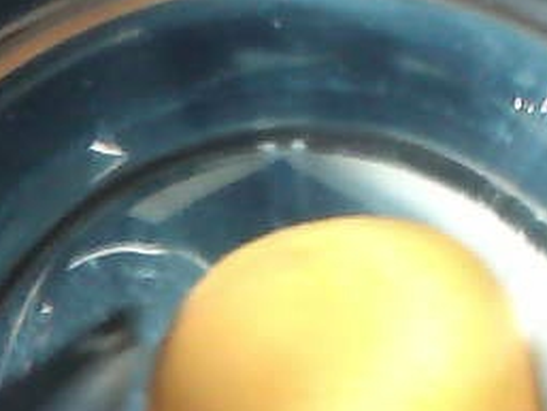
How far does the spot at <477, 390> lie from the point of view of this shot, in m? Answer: around 0.105 m
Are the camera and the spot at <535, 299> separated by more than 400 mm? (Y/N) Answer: N
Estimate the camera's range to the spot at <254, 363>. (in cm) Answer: around 10.3 cm
